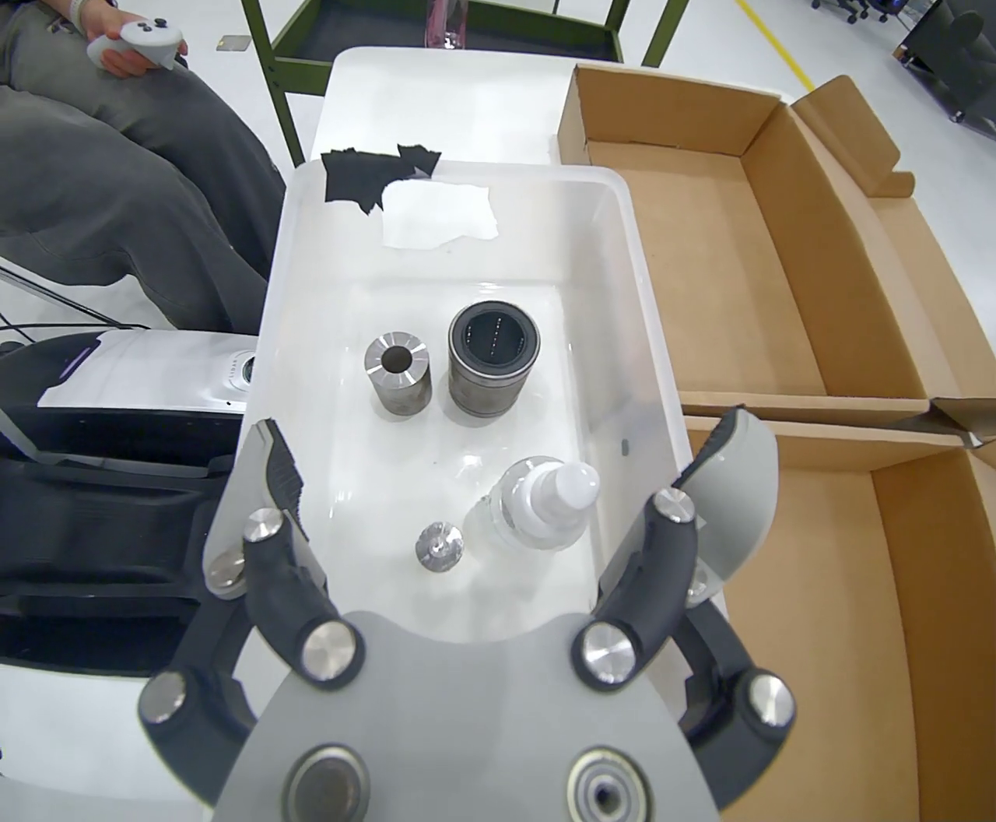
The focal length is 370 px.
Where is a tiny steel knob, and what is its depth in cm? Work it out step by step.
Location: (436, 544)
Edges: (422, 565), (458, 528)
Size in pixels = √((458 − 422)² + (565 − 528)²) = 52 px
Actual size ≈ 2.5 cm
Depth = focal length × actual size ÷ size in pixels = 370 × 2.5 ÷ 52 = 17.8 cm
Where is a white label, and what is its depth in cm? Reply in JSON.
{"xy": [436, 214], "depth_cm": 24.3}
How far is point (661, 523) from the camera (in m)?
0.080
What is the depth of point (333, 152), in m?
0.205
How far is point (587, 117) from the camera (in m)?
0.353
